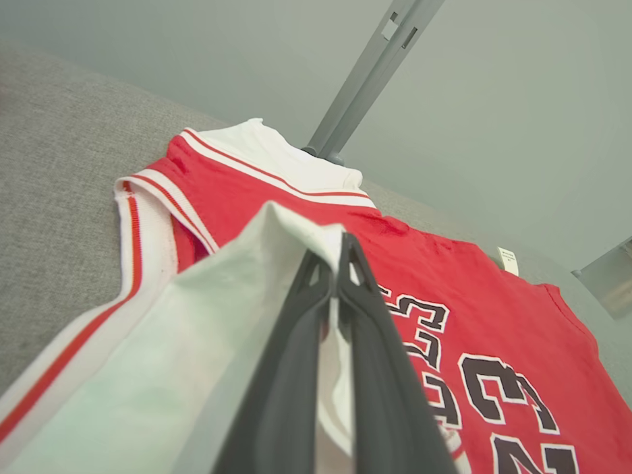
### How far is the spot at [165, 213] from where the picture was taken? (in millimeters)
approx. 160 millimeters

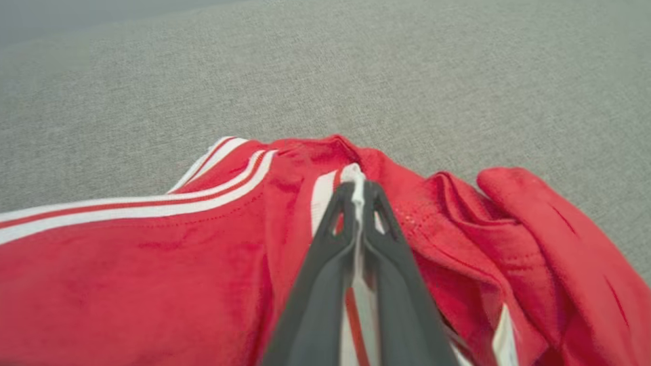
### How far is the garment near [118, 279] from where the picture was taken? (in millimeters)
approx. 137 millimeters

